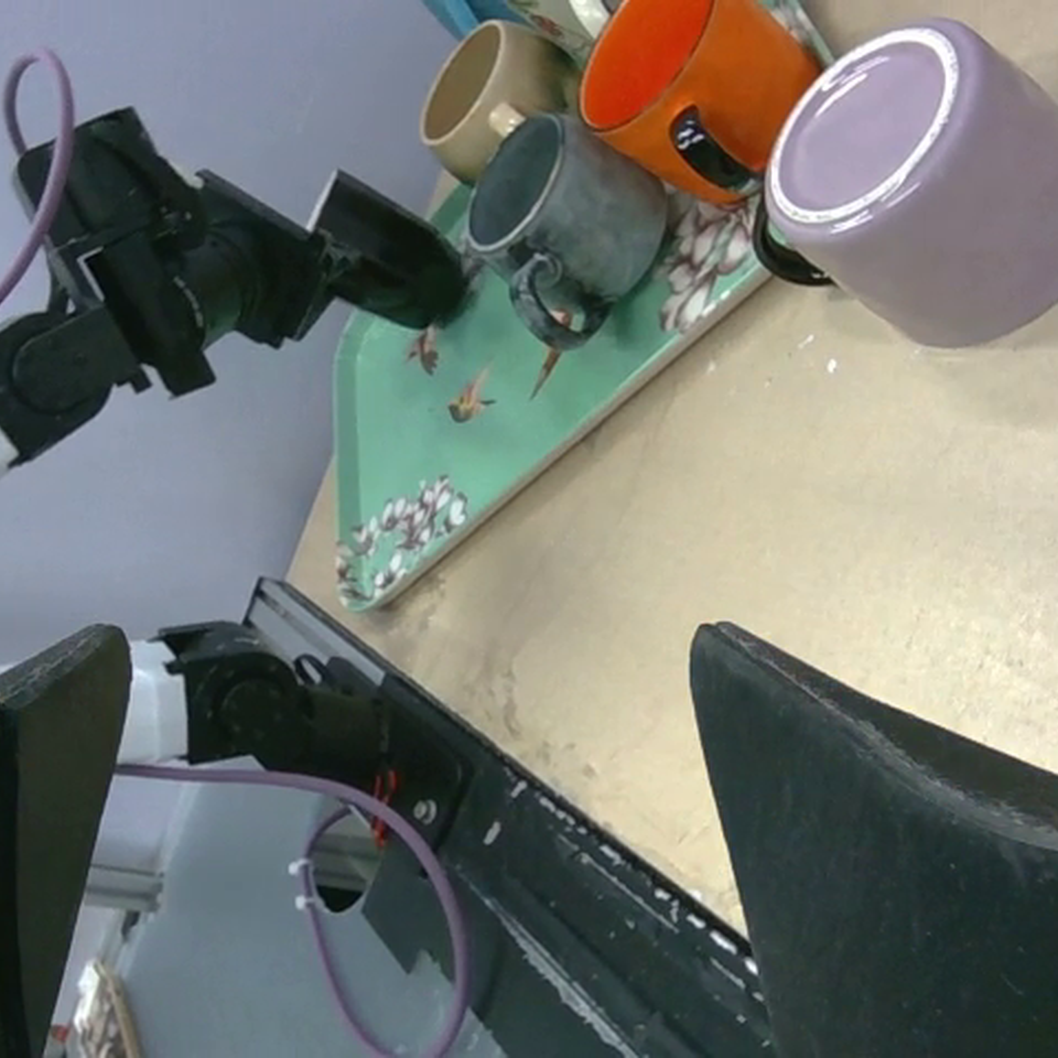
After a horizontal mirror of the image, is the mauve mug @ (942, 186) found to the left or right of the orange mug @ (702, 71)?
left
To widen the gap between the mauve mug @ (942, 186) and the orange mug @ (702, 71) by nudging only the orange mug @ (702, 71), which side of the orange mug @ (702, 71) do you touch, right or left, in the camera's view?
right
